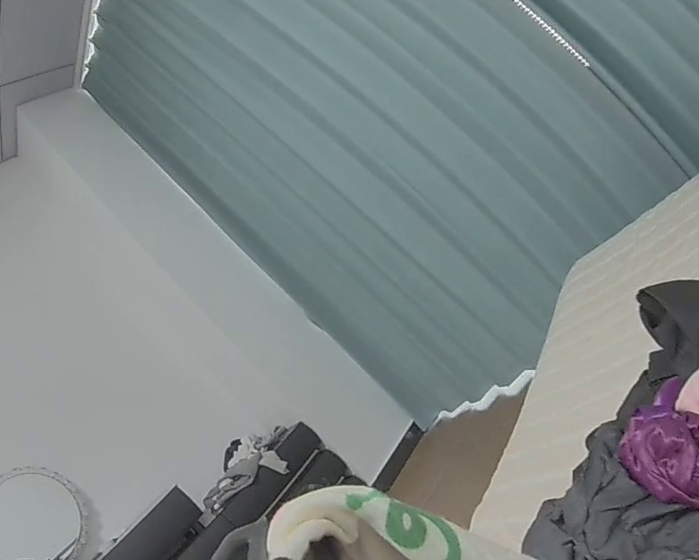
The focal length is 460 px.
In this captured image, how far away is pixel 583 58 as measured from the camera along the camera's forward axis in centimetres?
125.6

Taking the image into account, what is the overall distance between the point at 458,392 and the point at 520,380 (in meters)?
0.33

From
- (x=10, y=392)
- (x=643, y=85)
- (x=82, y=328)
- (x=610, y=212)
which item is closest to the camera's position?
(x=643, y=85)

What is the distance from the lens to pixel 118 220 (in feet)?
7.03

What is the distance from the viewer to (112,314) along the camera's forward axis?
2249 mm

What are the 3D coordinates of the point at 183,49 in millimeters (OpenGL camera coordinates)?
(-756, 1100, -1967)

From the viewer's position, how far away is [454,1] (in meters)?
1.36

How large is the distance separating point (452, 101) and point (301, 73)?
24.36 inches

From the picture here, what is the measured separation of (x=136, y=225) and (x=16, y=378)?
3.202 feet

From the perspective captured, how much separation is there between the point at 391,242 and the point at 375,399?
878 millimetres

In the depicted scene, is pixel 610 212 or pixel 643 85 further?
pixel 610 212

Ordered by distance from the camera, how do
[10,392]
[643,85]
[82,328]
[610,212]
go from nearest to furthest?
[643,85]
[610,212]
[10,392]
[82,328]

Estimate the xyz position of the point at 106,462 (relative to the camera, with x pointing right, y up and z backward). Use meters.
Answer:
(-1.111, -0.862, -1.880)

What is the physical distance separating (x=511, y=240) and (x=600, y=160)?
429 mm

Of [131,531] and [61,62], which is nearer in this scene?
[131,531]

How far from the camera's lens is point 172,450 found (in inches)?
81.66

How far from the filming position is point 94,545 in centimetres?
166.4

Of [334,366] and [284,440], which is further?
[334,366]

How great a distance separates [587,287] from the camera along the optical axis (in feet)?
3.79

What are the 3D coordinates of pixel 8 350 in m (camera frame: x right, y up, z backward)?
(-1.653, -0.348, -1.869)

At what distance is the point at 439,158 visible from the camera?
5.504ft

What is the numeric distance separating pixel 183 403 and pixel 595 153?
2.09m

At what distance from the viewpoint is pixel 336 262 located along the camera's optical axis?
2.19 meters
